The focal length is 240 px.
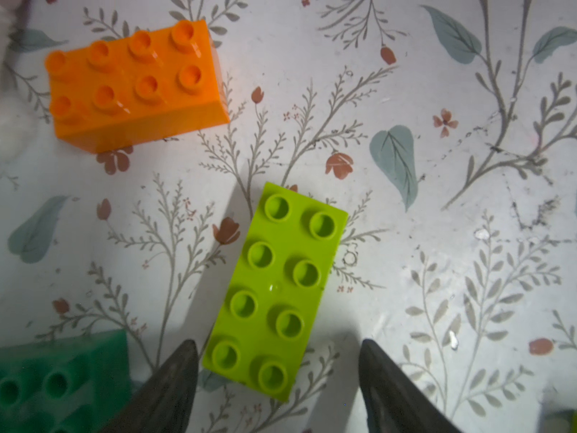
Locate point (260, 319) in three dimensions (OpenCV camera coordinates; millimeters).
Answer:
(-10, 34, 85)

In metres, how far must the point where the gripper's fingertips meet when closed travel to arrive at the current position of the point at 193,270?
0.047

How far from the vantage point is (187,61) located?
87mm

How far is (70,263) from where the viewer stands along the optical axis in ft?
0.326

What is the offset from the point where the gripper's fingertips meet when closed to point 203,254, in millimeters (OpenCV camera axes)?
(-33, -35, 3)

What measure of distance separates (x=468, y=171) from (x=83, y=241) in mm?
163

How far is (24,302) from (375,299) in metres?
0.145

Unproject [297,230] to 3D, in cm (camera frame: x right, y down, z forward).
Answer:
(0.3, 0.5, 8.9)

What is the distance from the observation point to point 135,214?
101mm

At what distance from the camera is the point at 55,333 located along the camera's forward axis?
97mm

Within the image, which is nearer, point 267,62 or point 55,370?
point 55,370

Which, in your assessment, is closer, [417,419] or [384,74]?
[417,419]

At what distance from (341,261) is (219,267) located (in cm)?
4.9

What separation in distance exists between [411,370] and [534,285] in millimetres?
58

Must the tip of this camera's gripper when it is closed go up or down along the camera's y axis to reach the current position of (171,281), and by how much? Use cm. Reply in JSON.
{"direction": "up", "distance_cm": 2.5}

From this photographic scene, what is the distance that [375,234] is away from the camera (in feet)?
0.327

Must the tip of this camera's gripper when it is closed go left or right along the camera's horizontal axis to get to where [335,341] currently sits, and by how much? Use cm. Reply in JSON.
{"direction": "right", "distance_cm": 2.1}

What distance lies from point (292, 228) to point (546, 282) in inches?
4.06

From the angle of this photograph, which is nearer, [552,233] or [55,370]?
[55,370]

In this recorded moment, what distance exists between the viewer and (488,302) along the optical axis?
98 millimetres

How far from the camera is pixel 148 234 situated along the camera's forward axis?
100mm

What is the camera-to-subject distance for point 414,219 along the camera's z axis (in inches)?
3.94

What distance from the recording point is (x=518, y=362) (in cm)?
9.6

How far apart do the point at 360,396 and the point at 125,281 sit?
10.3 cm

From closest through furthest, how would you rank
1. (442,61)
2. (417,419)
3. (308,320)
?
(417,419)
(308,320)
(442,61)

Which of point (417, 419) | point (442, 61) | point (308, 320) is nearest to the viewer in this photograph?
point (417, 419)

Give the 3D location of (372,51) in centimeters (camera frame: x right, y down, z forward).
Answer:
(3.6, -6.7, 10.6)
